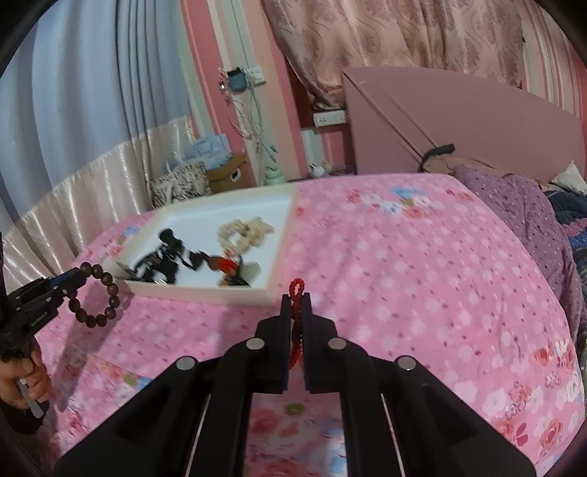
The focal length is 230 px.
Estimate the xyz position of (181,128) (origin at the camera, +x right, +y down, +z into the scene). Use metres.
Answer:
(-0.602, -0.603, 0.993)

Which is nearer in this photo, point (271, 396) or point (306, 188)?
point (271, 396)

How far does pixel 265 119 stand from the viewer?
96.9 centimetres

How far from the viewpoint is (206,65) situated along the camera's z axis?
796mm

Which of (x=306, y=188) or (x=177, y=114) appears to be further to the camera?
(x=177, y=114)

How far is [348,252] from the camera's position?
272 mm

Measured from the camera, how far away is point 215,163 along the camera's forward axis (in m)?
0.931

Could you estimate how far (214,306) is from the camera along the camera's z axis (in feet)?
0.831

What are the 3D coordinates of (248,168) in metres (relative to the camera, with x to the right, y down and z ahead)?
(-0.238, -0.383, 1.127)

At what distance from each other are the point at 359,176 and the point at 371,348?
0.359 meters

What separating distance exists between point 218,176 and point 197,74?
1.929 ft

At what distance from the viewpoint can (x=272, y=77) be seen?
83.2 centimetres

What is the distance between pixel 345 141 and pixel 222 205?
785mm

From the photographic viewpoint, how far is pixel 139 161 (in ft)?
2.129

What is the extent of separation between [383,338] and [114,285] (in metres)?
0.331

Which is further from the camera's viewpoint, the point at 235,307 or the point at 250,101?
the point at 250,101

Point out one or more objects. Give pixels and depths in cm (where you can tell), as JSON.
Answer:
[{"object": "purple blanket", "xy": [514, 206]}, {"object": "bracelet", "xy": [99, 294]}, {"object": "tray", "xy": [206, 292], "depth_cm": 24.2}, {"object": "red braided cord", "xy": [296, 323]}]

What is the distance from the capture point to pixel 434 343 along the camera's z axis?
0.517ft
